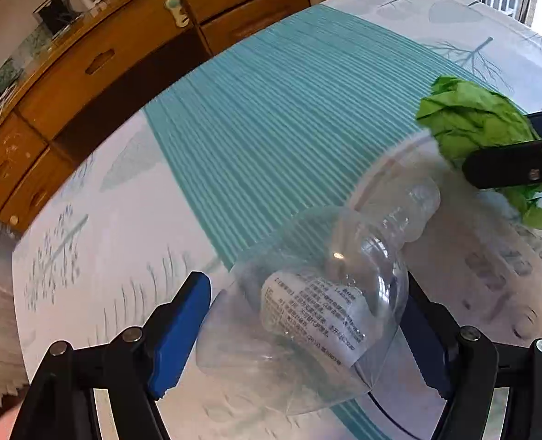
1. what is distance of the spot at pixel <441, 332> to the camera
The depth is 6.6 cm.
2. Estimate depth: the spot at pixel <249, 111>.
About 19.3 cm from the camera.
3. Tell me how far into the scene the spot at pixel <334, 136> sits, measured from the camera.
I'd say 16.2 cm.
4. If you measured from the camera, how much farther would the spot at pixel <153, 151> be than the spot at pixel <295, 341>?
I'd say 12.3 cm.
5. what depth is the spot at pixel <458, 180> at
The camera is 12.7 cm from the spot at pixel <458, 180>.
